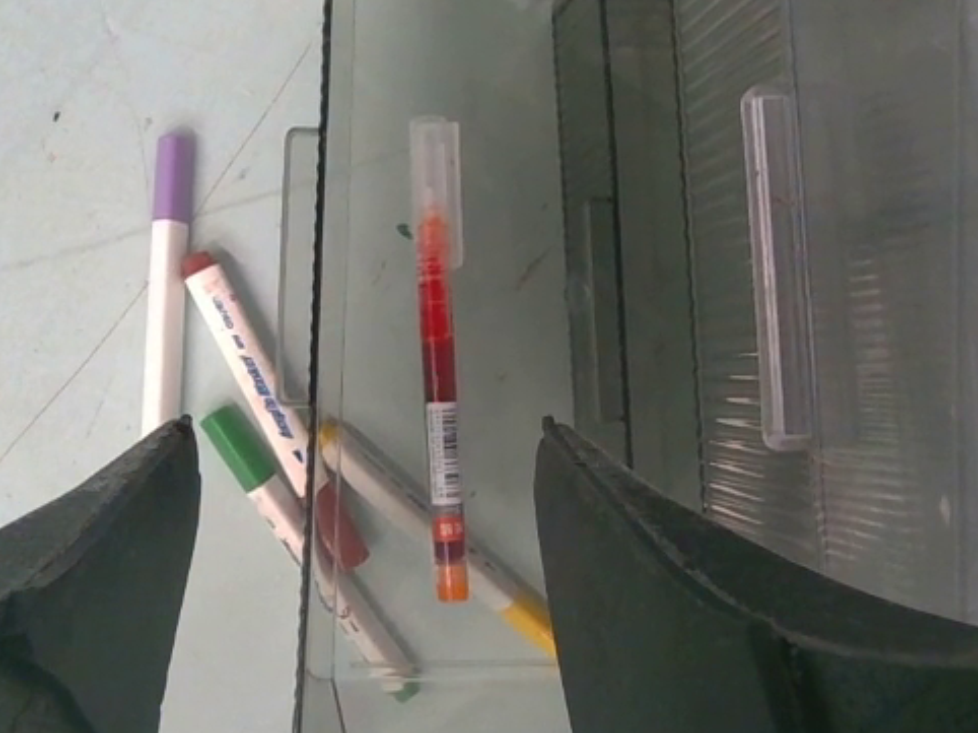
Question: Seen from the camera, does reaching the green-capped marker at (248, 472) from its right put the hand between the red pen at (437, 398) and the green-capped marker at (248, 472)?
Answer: yes

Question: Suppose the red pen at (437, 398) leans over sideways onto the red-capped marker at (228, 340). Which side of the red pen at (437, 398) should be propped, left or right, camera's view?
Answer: left

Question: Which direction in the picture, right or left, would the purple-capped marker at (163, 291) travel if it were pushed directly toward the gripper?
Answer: right

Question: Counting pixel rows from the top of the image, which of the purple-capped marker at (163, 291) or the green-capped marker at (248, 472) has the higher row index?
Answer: the green-capped marker

